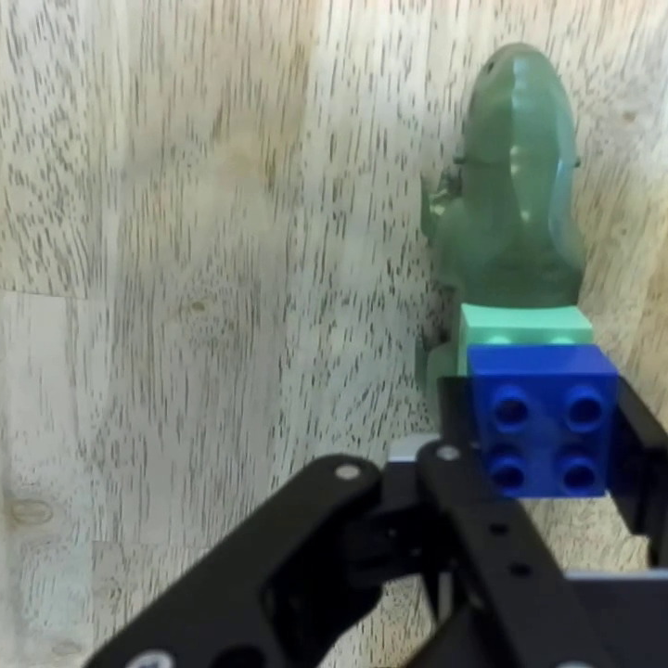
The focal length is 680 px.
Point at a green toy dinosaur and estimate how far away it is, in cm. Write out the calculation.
Position in the image: (500, 228)
Opposite edges: (490, 57), (507, 307)
Apparent size = √((507 - 490)² + (307 - 57)²) = 251 px
Physical size ≈ 7.0 cm
Depth = focal length · physical size / apparent size = 680 · 7.0 / 251 = 19.0 cm
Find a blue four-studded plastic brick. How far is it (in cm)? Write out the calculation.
Position in the image: (545, 386)
Opposite edges: (543, 345), (543, 496)
Apparent size = 496 - 345 = 151 px
Physical size ≈ 3.5 cm
Depth = focal length · physical size / apparent size = 680 · 3.5 / 151 = 15.8 cm
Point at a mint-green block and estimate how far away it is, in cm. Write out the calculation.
Position in the image: (558, 326)
Opposite edges: (459, 339), (592, 342)
Apparent size = √((592 - 459)² + (342 - 339)²) = 133 px
Physical size ≈ 3.5 cm
Depth = focal length · physical size / apparent size = 680 · 3.5 / 133 = 17.9 cm
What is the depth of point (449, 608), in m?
0.104
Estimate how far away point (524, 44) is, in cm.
20.5
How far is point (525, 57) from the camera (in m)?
0.180
